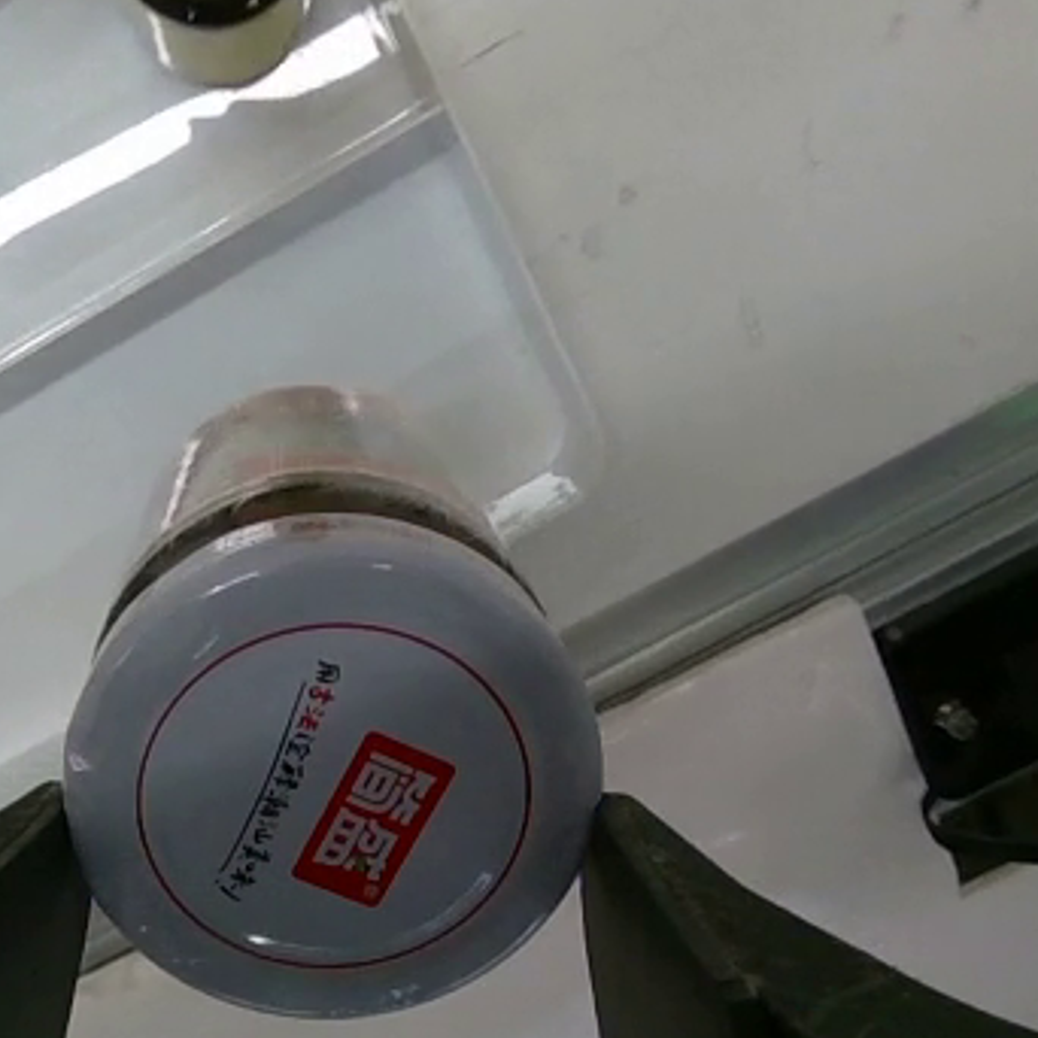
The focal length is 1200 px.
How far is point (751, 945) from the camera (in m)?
0.09
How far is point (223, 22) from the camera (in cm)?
19.8
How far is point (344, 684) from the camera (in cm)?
12.7
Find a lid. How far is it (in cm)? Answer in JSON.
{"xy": [335, 760], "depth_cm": 13.0}
